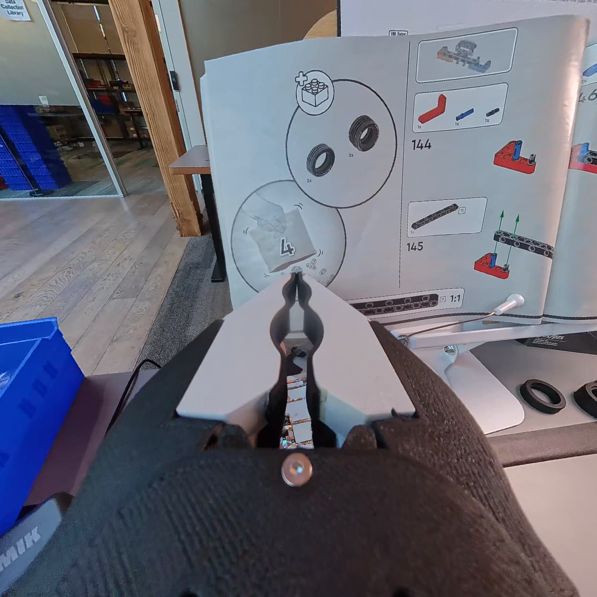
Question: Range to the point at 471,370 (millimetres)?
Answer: 364 millimetres

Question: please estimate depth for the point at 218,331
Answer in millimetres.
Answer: 91 millimetres

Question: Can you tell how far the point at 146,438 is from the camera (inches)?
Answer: 2.3 inches

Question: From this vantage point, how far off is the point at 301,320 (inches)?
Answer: 7.6 inches

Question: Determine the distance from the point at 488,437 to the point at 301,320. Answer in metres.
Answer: 0.286 metres

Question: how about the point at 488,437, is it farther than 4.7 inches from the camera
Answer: Yep

